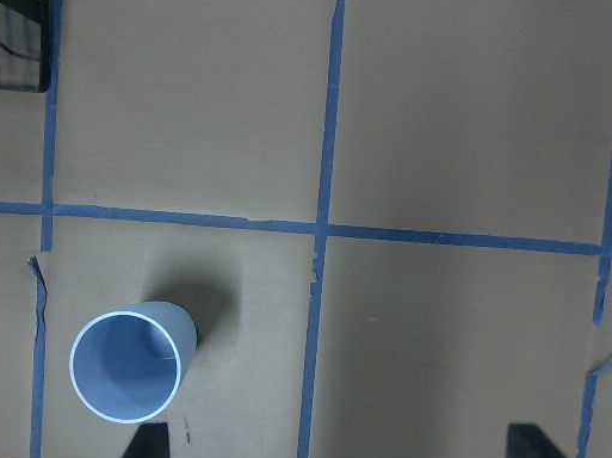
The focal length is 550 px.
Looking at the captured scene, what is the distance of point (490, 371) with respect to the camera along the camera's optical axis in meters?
0.480

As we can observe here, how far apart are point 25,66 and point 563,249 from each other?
1.586 ft

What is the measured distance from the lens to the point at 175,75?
470 mm

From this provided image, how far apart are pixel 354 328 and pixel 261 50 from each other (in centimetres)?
25.1

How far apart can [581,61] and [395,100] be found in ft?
0.513

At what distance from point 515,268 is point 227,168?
261 mm

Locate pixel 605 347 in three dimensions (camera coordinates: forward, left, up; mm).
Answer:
(477, -256, -102)

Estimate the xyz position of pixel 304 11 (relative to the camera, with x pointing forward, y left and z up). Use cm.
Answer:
(46.5, 0.1, 18.3)

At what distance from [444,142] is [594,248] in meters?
0.156

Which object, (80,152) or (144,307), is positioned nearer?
(144,307)

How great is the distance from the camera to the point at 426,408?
48.3 centimetres

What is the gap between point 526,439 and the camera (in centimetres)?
13.6

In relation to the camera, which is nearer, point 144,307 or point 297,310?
point 144,307

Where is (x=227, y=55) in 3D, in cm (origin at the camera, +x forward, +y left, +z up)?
(46.8, 6.7, 14.7)

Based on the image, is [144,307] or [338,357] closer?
[144,307]

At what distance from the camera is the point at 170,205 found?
1.563ft

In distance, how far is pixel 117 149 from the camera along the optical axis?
1.556 feet

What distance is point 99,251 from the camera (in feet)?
1.574

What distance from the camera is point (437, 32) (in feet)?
1.523

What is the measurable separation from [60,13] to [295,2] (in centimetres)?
20.1

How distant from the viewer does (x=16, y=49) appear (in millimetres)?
464
